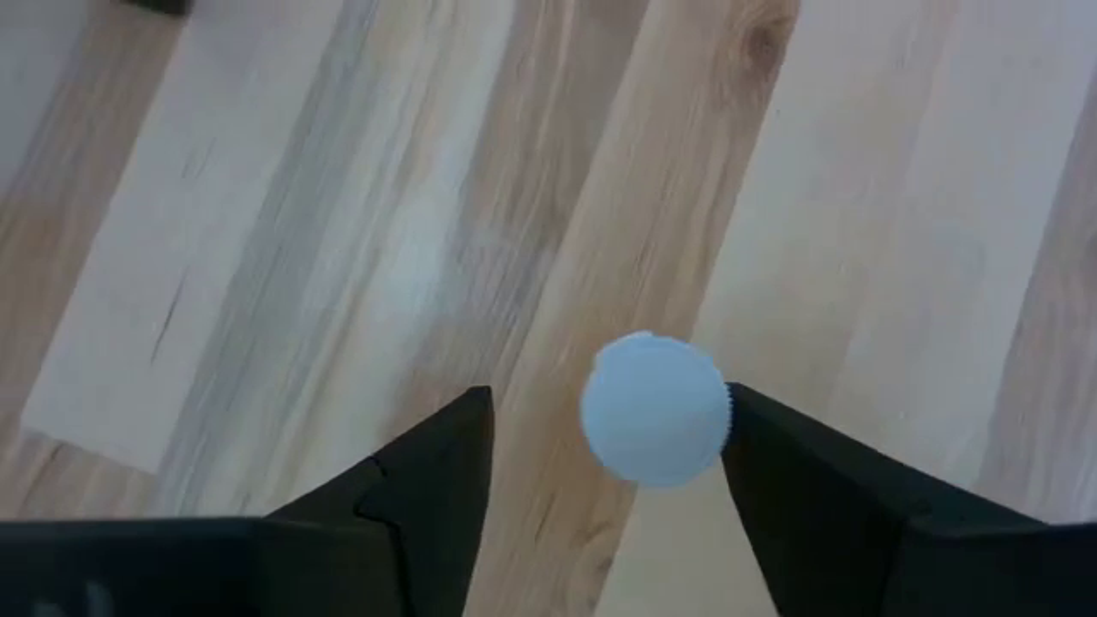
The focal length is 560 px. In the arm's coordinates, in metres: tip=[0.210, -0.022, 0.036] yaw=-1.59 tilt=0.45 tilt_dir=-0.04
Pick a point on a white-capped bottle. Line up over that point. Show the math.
White-capped bottle: pixel (655, 408)
Spot straight below the gripper: (605, 410)
Gap right in the image ≈ 0.008 m
Gap up in the image ≈ 0.001 m
Image right, in the arm's axes = (cos(yaw), sin(yaw)) = (cos(-1.59), sin(-1.59)) = (-0.019, -1.000)
Image up, in the arm's axes = (-sin(yaw), cos(yaw)) = (1.000, -0.019)
Move = gap right × image right + gap up × image up = 0.008 × (-0.019, -1.000) + 0.001 × (1.000, -0.019) = (0.001, -0.008) m
Target = tip + move = (0.210, -0.022) + (0.001, -0.008) = (0.211, -0.030) m
Length of the move = √(0.001² + (-0.008)²) = 0.008 m
Lined up to begin with (within 0.02 m)? 0.008 < 0.02, so yes
